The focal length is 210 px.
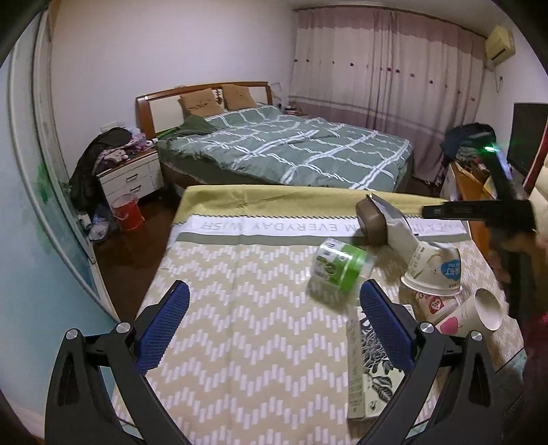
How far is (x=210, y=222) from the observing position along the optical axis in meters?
0.355

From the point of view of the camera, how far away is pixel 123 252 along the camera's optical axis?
4.268 feet

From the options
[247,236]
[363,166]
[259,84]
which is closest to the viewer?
[247,236]

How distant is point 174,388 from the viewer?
0.475 ft

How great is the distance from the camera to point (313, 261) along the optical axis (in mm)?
242

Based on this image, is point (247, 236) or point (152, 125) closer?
point (247, 236)

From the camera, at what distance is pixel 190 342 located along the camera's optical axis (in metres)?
0.190

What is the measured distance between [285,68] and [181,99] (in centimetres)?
193.6

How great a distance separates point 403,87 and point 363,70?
636 millimetres

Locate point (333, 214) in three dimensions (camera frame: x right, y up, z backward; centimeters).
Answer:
(11.3, 2.1, -37.5)

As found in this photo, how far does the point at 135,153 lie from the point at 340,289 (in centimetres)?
195.3

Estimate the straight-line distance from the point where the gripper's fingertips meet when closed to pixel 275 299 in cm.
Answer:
12.1

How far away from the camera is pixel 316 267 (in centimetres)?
24.2

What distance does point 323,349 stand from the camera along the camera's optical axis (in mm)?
188

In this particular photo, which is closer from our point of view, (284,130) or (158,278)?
(158,278)

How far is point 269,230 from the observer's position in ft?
1.122

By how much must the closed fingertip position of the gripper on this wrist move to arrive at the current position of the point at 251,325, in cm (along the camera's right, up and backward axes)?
(-2.1, -7.4, -8.1)

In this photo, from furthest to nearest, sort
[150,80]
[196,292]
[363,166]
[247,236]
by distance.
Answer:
[150,80] > [363,166] > [247,236] > [196,292]

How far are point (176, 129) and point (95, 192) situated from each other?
0.984 m

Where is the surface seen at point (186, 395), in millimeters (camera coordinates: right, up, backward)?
(-82, -164, -141)

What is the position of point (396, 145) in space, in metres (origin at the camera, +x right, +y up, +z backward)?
(1.074, 0.692, -1.498)

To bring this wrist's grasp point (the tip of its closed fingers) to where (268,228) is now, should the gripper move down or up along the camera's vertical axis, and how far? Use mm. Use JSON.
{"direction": "up", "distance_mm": 31}

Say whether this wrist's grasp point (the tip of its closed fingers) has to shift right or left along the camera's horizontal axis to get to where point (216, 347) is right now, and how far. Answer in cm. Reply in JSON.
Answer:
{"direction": "left", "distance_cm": 5.7}

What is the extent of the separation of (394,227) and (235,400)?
0.281 m

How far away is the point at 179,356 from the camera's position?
0.175 m

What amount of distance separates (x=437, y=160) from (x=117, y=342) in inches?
126.36

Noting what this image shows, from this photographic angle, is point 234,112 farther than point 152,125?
Yes
